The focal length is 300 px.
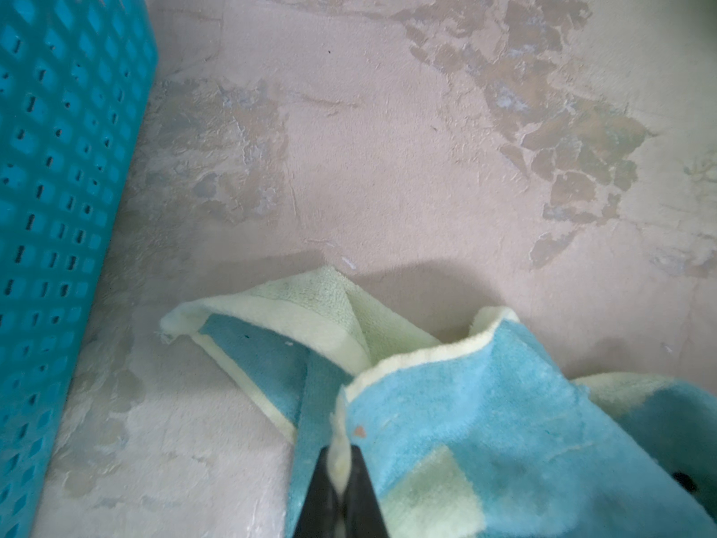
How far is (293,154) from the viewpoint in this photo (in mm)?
170

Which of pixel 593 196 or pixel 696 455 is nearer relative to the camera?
pixel 696 455

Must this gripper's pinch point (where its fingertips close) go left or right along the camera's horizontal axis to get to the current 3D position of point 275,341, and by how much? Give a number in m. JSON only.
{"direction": "left", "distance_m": 0.037}

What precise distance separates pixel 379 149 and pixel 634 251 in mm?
163

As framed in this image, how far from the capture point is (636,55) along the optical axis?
0.675 ft

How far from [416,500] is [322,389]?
6.5 cm

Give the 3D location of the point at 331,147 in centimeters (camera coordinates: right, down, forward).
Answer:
(-1.6, -6.7, 17.4)

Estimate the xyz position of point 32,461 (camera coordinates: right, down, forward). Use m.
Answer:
(-0.140, 0.078, 0.123)

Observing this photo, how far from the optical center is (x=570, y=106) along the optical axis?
196 mm

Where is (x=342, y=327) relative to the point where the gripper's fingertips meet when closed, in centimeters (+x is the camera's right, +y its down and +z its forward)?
(-0.2, -2.3, 4.5)

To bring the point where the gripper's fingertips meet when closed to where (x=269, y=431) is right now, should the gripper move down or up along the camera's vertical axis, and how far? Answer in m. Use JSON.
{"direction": "down", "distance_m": 0.030}

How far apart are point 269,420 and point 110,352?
0.087 m

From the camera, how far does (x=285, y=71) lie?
17.5 cm

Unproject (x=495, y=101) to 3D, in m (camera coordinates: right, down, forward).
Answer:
(0.085, -0.098, 0.190)

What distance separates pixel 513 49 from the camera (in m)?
0.195

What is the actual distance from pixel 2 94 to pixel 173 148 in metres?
0.090

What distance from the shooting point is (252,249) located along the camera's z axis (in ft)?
0.531

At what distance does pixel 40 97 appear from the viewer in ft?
0.288

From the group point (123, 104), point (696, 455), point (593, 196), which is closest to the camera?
point (123, 104)

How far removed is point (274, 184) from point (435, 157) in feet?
0.316

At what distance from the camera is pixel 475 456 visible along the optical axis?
15.0 cm

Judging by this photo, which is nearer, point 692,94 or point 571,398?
point 571,398

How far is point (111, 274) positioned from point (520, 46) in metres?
0.276

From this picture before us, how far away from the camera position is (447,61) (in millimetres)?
189

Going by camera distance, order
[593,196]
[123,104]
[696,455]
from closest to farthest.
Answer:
[123,104] → [696,455] → [593,196]

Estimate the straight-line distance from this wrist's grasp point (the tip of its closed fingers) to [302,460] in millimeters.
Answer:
71
